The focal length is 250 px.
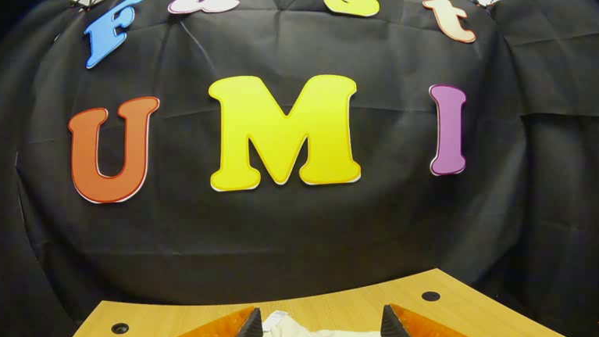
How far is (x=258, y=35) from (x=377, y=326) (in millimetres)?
810

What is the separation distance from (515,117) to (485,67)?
226 millimetres

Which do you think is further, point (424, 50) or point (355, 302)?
point (424, 50)

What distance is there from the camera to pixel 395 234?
587 millimetres

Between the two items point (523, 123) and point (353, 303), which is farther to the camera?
point (523, 123)

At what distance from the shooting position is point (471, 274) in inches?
24.01

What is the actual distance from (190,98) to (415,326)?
1.974 feet

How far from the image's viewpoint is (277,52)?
55.6 centimetres

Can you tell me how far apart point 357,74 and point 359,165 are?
0.27 metres

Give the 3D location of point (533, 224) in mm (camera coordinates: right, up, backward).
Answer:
(789, -175, -550)

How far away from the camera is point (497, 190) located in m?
0.61

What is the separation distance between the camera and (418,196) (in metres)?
0.59

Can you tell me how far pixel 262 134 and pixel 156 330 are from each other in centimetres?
55.5

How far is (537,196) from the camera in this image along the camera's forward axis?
54.8 cm

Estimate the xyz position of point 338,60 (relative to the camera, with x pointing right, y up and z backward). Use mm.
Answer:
(90, 317, -582)

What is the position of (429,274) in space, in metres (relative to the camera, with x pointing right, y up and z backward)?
(0.372, -0.336, -0.586)

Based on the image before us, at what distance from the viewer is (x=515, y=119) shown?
0.62m

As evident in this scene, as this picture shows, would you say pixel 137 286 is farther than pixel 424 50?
No

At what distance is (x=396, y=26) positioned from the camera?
62.1 cm

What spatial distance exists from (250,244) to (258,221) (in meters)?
0.06

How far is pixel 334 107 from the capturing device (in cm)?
56.8
